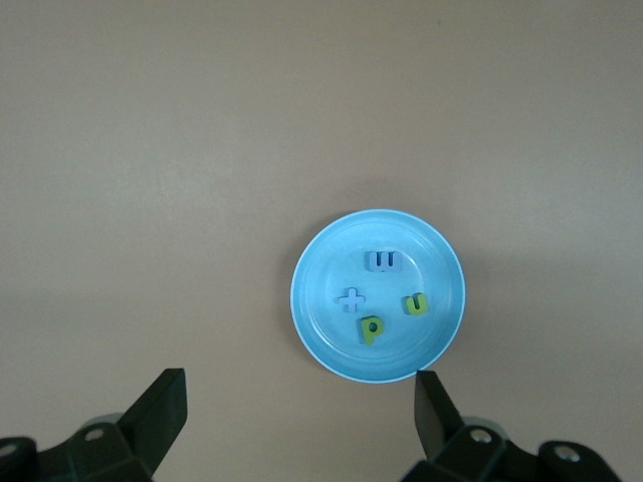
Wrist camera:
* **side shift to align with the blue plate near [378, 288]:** 7.3 centimeters to the right
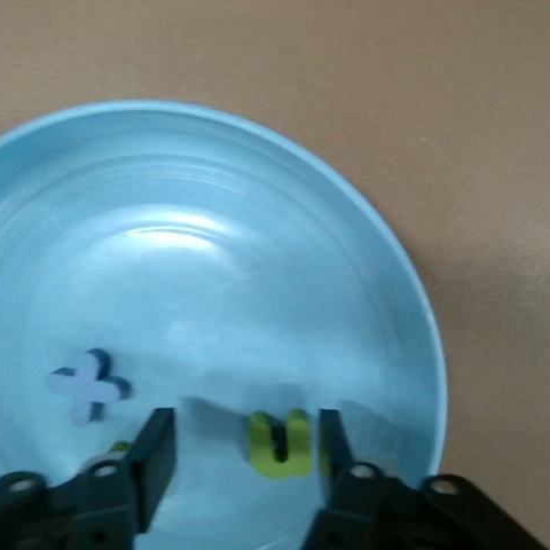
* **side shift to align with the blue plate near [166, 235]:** 2.9 centimeters to the left
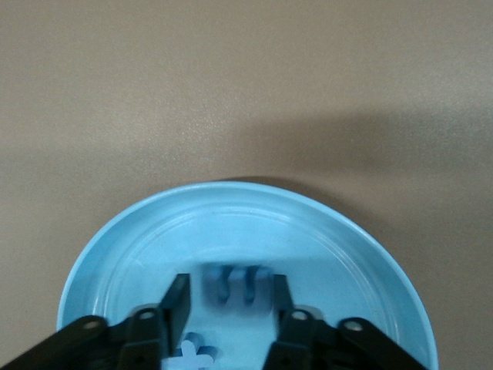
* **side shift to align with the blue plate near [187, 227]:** 2.4 centimeters to the left
